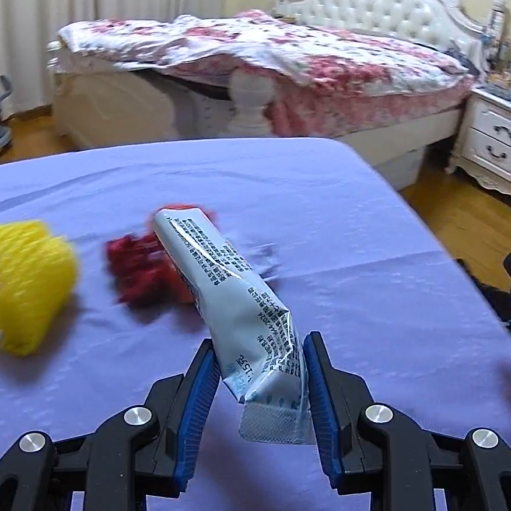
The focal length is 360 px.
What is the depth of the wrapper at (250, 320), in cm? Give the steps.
True size ≈ 2.5 cm
Opposite edges: (211, 337), (285, 306)
Size in pixels = √((285 - 211)² + (337 - 306)²) = 80 px
Distance from the camera = focal length × true size / size in pixels = 360 × 2.5 / 80 = 11.2 cm
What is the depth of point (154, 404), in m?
0.082
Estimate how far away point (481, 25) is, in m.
1.554
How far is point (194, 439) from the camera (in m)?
0.078
